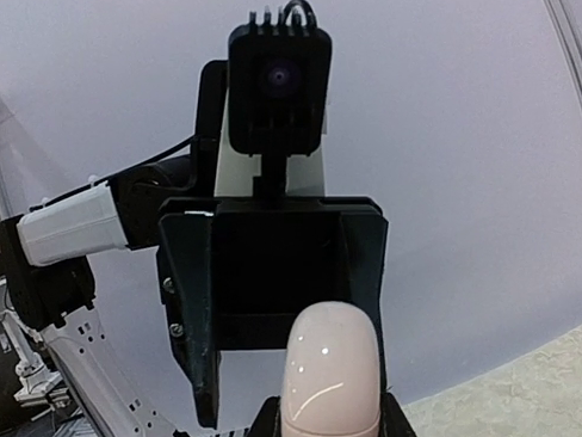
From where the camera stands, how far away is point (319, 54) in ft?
0.434

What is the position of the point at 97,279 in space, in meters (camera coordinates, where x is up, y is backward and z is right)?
(-0.108, -0.650, -0.337)

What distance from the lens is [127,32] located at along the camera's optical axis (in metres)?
0.573

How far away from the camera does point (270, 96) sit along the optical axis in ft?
0.462

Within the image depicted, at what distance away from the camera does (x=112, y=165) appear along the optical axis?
0.610m

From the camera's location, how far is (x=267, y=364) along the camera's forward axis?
2.102ft

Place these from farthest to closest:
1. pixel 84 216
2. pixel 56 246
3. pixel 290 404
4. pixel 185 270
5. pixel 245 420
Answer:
pixel 245 420
pixel 56 246
pixel 84 216
pixel 185 270
pixel 290 404

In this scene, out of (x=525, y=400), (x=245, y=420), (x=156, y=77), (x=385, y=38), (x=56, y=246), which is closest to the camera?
(x=56, y=246)

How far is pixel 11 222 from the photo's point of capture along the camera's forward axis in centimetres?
36.4

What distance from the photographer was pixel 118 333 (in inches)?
26.11

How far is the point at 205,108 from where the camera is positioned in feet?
0.831

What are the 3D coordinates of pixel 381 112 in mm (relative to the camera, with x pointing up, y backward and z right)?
(153, -565, 129)

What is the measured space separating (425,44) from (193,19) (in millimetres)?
354

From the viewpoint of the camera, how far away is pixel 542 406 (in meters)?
0.427

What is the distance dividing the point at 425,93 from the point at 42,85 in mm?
640

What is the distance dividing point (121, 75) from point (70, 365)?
435mm

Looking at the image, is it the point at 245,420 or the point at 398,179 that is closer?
the point at 398,179

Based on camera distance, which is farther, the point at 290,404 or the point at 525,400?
the point at 525,400

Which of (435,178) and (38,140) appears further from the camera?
(38,140)

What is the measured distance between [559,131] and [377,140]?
31.2 centimetres

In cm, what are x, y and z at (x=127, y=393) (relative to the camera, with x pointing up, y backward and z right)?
(-20.2, -41.8, -19.2)

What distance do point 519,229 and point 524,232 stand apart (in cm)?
1.0

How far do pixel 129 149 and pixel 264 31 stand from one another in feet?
1.768
